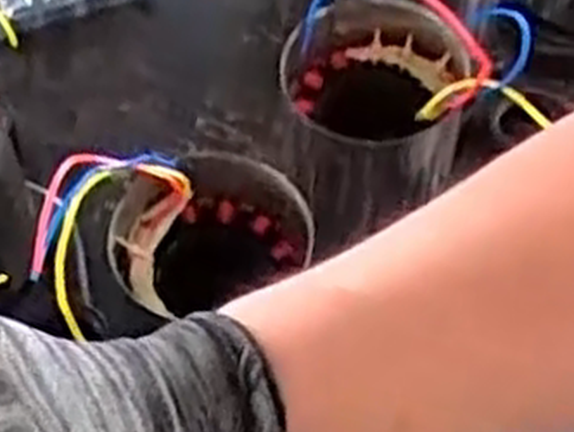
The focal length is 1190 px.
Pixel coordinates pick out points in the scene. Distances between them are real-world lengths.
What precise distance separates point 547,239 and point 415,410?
6.0cm

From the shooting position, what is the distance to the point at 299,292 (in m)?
0.34

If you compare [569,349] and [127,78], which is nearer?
[569,349]

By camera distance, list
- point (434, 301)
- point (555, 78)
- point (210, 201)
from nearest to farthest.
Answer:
point (434, 301) < point (210, 201) < point (555, 78)

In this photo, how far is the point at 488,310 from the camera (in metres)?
0.33

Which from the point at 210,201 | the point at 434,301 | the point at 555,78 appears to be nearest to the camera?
the point at 434,301

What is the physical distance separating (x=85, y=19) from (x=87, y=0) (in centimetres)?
1.6

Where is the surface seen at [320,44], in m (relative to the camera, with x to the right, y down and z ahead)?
(0.018, -0.092, 0.637)

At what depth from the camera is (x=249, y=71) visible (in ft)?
2.65

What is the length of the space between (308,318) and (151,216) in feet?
0.81

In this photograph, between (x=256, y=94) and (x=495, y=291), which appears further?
(x=256, y=94)

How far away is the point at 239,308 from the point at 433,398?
6.0cm

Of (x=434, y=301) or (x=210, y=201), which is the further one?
(x=210, y=201)

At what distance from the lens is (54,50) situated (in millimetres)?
807

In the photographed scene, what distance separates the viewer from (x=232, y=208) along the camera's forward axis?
583 mm

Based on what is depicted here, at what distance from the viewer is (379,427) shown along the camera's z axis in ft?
1.11

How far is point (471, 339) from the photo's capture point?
1.089ft

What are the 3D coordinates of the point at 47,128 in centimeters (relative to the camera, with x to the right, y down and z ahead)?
(-15.7, -5.7, 77.8)

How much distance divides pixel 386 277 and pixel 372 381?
29 millimetres

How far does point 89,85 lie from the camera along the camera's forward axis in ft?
2.62

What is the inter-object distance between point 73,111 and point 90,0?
0.09 meters

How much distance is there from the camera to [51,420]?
0.28m

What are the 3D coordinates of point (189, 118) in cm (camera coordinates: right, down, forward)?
(-6.4, -6.4, 77.8)
